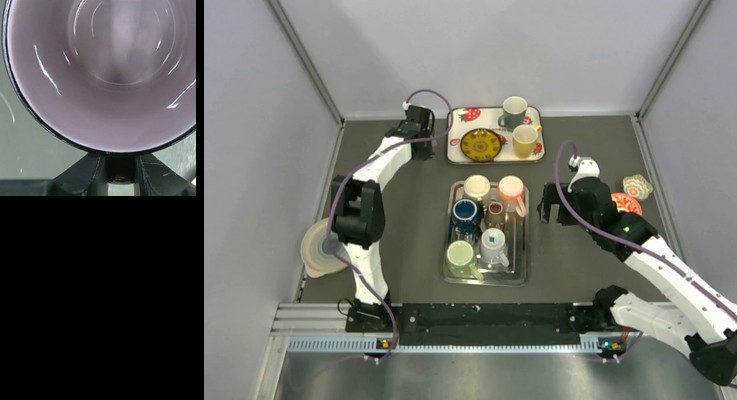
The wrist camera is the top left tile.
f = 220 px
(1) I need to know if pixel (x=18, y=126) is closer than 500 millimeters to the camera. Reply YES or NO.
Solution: YES
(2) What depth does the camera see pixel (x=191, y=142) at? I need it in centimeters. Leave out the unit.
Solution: 22.9
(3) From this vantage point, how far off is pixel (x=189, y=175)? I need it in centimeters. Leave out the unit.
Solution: 23.4
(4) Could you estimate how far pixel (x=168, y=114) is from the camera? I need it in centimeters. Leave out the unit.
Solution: 10.1
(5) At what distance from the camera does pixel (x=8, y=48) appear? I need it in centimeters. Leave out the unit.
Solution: 9.0
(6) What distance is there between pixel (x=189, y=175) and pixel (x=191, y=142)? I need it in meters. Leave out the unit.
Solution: 0.038
